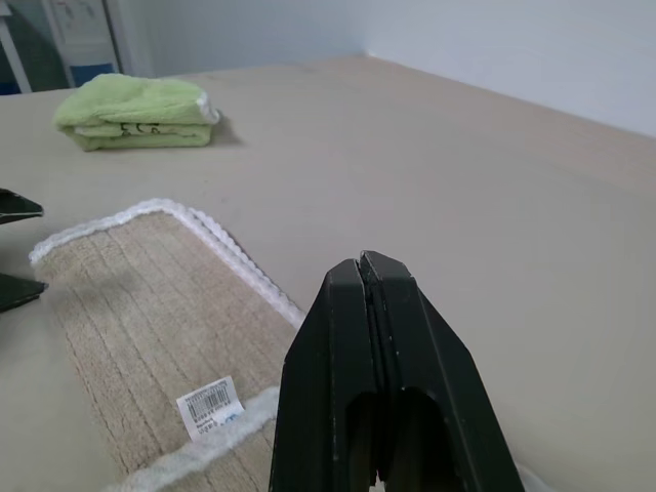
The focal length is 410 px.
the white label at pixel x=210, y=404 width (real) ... 1.0 inches
